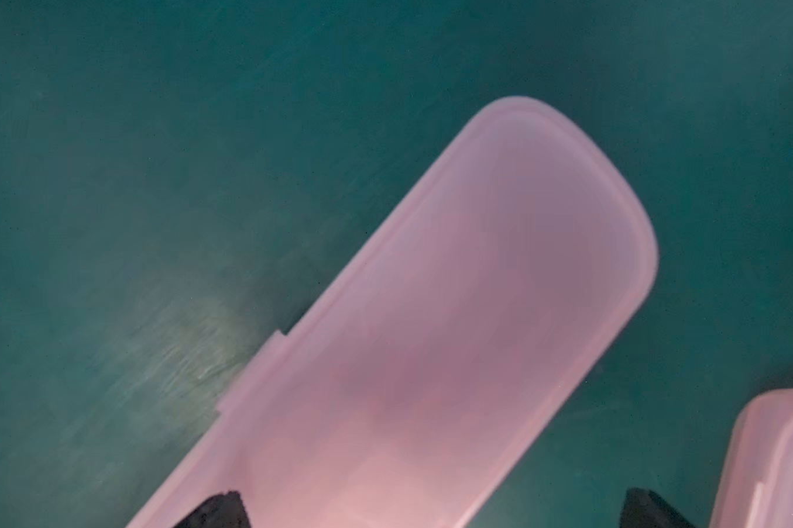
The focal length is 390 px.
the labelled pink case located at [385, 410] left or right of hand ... Left
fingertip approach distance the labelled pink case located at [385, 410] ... 1.2 inches
